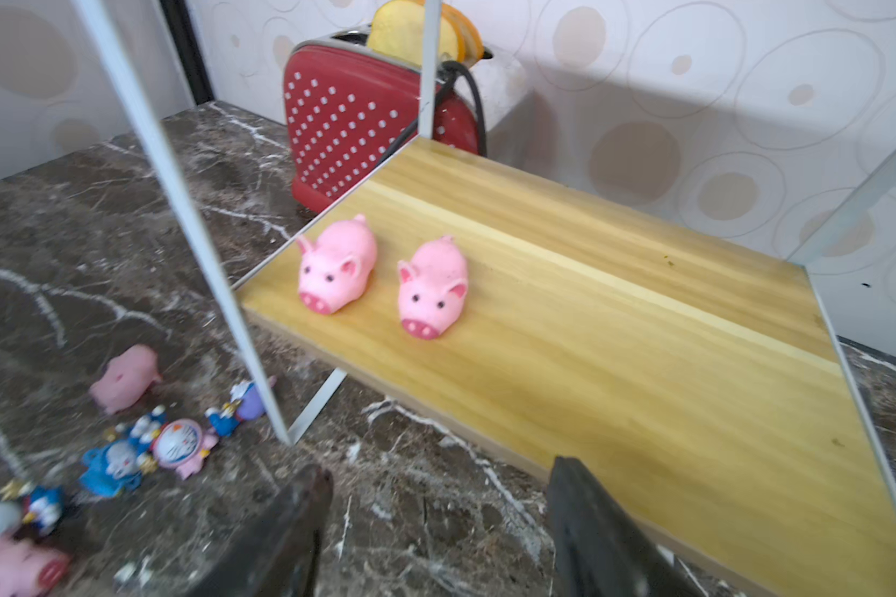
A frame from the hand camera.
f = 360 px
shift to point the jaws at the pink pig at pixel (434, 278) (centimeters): left 0.5, up 1.3
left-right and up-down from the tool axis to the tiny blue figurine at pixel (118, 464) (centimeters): left 21.9, down 12.8
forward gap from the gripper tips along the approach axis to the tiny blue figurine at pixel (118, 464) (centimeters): 9.8
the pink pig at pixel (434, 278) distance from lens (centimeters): 16.2
